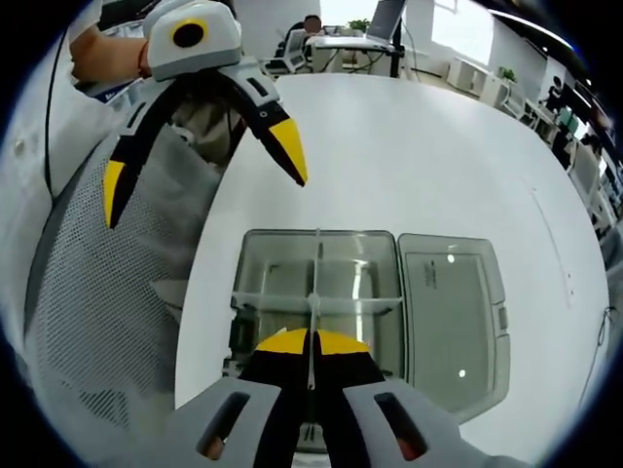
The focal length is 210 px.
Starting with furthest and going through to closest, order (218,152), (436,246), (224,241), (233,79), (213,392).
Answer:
(218,152), (224,241), (436,246), (233,79), (213,392)

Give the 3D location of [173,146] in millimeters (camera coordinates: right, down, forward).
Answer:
(-174, -115, 196)

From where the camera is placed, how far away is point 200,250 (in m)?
0.208

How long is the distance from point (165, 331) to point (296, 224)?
190mm

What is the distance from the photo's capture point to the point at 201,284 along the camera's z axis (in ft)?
0.615

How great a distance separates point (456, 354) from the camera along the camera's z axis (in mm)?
115

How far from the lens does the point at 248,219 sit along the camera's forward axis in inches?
8.78

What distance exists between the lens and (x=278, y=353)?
0.259 ft

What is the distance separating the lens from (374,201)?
8.86 inches

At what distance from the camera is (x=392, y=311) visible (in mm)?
139

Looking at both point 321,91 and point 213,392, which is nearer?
point 213,392

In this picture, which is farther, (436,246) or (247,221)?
(247,221)

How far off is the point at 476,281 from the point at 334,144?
25.7cm

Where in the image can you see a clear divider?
[316,278]

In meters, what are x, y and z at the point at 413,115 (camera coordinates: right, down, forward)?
(0.211, -0.256, 0.337)

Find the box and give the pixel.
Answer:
(274, 266)

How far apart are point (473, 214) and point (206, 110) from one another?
37.42 inches

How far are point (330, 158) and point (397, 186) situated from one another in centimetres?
9.8

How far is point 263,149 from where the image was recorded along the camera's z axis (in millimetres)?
291
